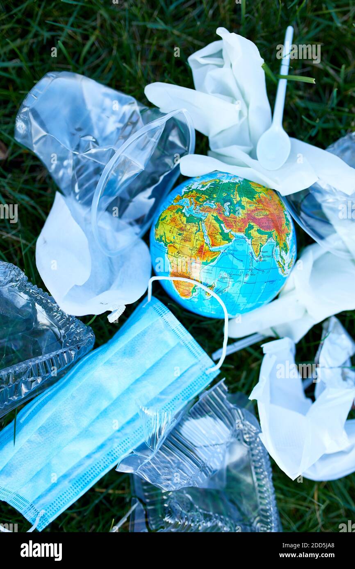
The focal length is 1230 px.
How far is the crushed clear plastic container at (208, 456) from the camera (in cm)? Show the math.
Opposite edges: (116, 467), (271, 467)
Actual size parallel to the image plane ~ 11.9 cm
Size in pixels = 271 - 116 = 155 px
Distance from the camera = focal length * actual size / size in pixels = 1230 * 11.9 / 155 = 94.4 cm
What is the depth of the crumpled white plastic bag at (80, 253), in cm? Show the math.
Opposite edges: (39, 235), (143, 294)
Actual size parallel to the image plane ~ 8.7 cm
Size in pixels = sqrt((143 - 39)**2 + (294 - 235)**2) = 120 px
Distance from the camera = focal length * actual size / size in pixels = 1230 * 8.7 / 120 = 89.2 cm
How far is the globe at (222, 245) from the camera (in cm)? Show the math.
Opposite edges: (149, 243), (296, 243)
Actual size parallel to the image plane ~ 10.5 cm
Size in pixels = 296 - 149 = 147 px
Distance from the camera = focal length * actual size / size in pixels = 1230 * 10.5 / 147 = 87.9 cm
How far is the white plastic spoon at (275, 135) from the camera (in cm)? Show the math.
Opposite edges: (286, 29), (283, 165)
Actual size parallel to the image plane ~ 10.3 cm
Size in pixels = sqrt((286 - 283)**2 + (165 - 29)**2) = 136 px
Distance from the camera = focal length * actual size / size in pixels = 1230 * 10.3 / 136 = 93.2 cm
